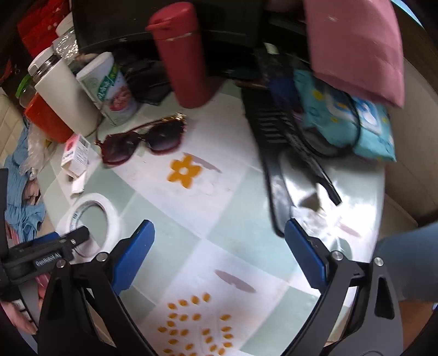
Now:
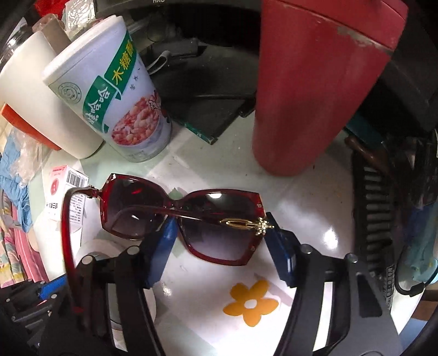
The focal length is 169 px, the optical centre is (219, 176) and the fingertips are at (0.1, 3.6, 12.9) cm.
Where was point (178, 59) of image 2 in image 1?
[138, 72]
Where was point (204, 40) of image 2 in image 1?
[152, 58]
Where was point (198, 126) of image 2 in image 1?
[151, 99]
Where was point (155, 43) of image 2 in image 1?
[123, 66]
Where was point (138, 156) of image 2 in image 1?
[120, 120]
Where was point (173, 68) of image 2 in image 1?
[136, 77]
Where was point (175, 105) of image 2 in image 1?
[138, 93]
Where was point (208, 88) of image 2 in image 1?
[155, 82]
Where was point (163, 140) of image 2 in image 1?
[133, 110]
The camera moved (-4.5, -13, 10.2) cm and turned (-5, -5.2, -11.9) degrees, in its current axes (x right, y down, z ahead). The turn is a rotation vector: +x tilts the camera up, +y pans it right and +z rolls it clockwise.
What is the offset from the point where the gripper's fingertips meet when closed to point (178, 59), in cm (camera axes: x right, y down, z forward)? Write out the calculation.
Same point in image 1: (138, 72)
Lens distortion: too large to triangulate
Depth by eye ≈ 18.7 cm
Right of the camera ≈ -5.7 cm
Down from the camera ≈ -16.1 cm
Offset = (right, down, depth) − fingertips = (-5.7, -16.1, 18.7) − (0.1, 3.6, 12.9) = (-5.8, -19.7, 5.8) cm
Would the fingertips close on that exact spot? no
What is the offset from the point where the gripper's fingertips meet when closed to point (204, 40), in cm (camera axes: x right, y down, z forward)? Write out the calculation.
Same point in image 1: (152, 58)
Lens distortion: too large to triangulate
Depth by eye ≈ 19.0 cm
Right of the camera ≈ -2.2 cm
Down from the camera ≈ -20.2 cm
Offset = (right, down, depth) − fingertips = (-2.2, -20.2, 19.0) − (0.1, 3.6, 12.9) = (-2.3, -23.8, 6.1) cm
Would the fingertips close on that exact spot? no
